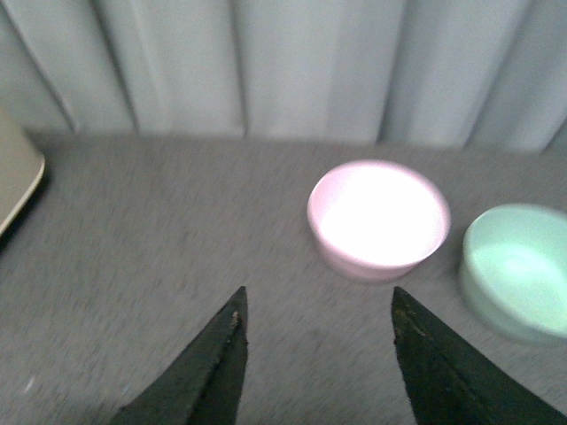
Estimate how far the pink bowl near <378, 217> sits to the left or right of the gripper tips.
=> Right 8.8 cm
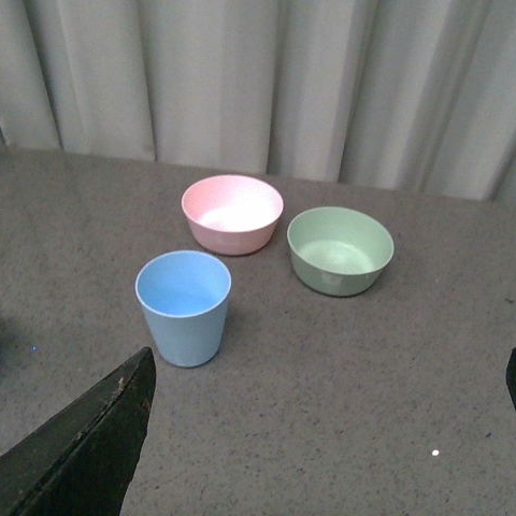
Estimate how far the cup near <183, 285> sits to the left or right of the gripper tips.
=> Left 10.3 cm
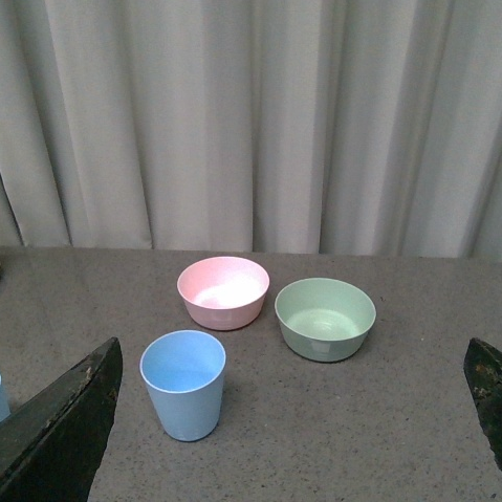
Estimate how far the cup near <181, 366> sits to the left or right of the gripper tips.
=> Left 7.7 cm
